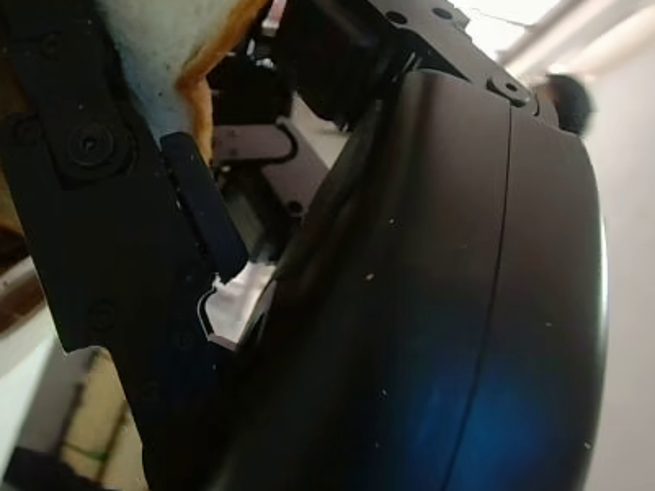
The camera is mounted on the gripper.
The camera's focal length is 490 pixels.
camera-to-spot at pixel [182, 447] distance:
6.8 cm
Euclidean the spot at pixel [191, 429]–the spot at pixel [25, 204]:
4.0 cm
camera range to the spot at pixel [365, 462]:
5.5 cm
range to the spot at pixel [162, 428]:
6.8 cm
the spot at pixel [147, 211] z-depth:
7.0 cm
